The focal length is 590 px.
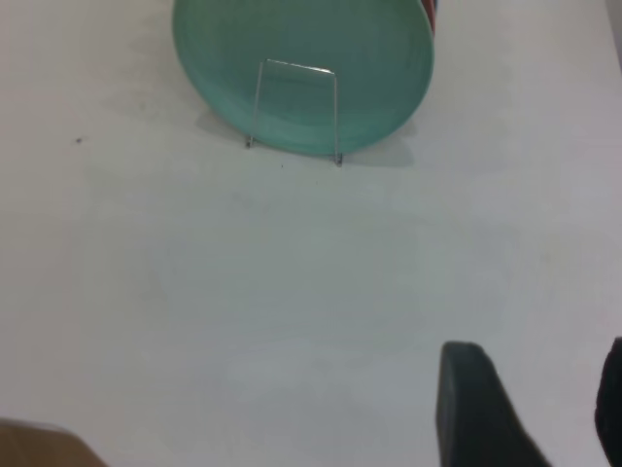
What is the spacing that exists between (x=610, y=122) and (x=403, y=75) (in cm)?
23.4

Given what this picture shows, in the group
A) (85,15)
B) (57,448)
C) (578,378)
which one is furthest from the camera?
(85,15)

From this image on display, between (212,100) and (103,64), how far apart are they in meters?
0.14

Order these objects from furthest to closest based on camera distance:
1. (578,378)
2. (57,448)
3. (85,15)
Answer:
(85,15) → (578,378) → (57,448)

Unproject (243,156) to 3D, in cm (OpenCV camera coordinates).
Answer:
(-5.7, -7.5, 53.8)

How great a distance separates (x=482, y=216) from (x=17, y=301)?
385 mm

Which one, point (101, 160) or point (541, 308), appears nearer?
point (541, 308)

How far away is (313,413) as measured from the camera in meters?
0.42

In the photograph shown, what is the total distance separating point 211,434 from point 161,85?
1.109 ft

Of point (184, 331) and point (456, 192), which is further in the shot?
point (456, 192)

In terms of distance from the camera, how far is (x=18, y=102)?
1.826 ft

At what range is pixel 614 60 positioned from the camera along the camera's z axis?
629 millimetres

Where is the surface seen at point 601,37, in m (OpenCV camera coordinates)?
(0.320, -0.218, 0.647)

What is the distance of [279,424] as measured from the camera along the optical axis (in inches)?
16.42

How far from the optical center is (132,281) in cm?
46.8

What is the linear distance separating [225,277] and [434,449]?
20.1 centimetres

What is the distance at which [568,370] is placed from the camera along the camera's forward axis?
0.45m

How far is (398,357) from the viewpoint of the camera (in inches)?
17.62

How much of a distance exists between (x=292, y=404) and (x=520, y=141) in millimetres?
331

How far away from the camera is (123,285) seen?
0.47m

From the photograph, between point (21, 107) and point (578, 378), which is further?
point (21, 107)

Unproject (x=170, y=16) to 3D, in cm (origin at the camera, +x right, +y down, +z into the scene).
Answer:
(-14.3, -23.5, 62.8)

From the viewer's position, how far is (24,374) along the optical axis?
16.79 inches
